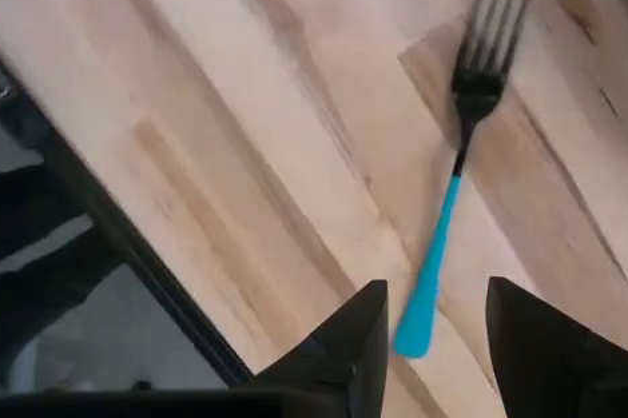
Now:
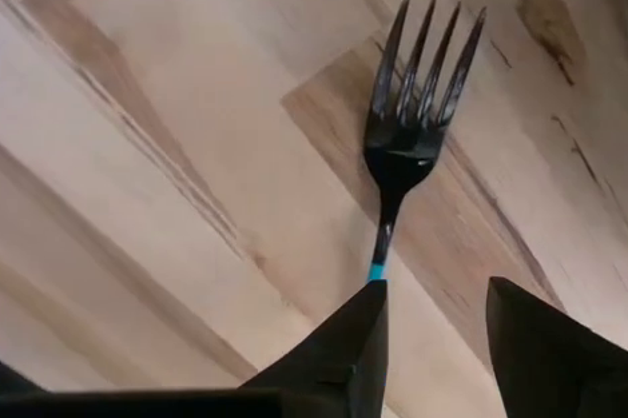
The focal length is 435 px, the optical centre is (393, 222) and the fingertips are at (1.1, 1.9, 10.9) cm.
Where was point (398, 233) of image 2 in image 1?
[470, 160]
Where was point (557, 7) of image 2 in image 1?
out of view
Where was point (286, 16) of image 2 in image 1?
[407, 1]
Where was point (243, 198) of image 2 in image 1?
[363, 129]
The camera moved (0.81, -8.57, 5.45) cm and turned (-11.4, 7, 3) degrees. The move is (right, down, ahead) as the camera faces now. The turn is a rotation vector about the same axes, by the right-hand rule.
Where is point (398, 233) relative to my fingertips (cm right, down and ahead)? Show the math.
In image 1: (470, 160)
Lens distortion: small
With the camera's turn undone = (470, 160) rotated by (11.4, -7, -3) degrees = (413, 67)
Disparity in y = 67 - 233 = -166 px
Pixels from centre = 67 - 222 = -155 px
Depth = (focal length * move down - pixels from centre * move ahead) / disparity = (435 * (-8.57) - (-155) * 5.45) / (-166) = (-3727.95 - (-844.75)) / (-166) = -2883.2 / (-166) = 17.4 cm
Right of the camera = (x - centre x) * depth / focal length = (398 - 393) * 17.4 / 435 = 0.2 cm
Down from the camera = (y - centre y) * depth / focal length = (233 - 222) * 17.4 / 435 = 0.4 cm
Offset = (right, down, depth) - fingertips = (0.2, 0.4, 17.4) - (1.1, 1.9, 10.9) = (-0.9, -1.5, 6.5) cm
Would closing now pinch that exact spot? no
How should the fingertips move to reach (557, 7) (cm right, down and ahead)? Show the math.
In image 1: out of view, so can't triangulate
Depth by eye: about 13.1 cm
Right of the camera = (x - centre x) * depth / focal length = (557 - 393) * 13.1 / 435 = 4.9 cm
Down from the camera = (y - centre y) * depth / focal length = (7 - 222) * 13.1 / 435 = -6.5 cm
Offset = (right, down, depth) - fingertips = (4.9, -6.5, 13.1) - (1.1, 1.9, 10.9) = (3.8, -8.4, 2.2) cm
Would closing now pinch that exact spot? no
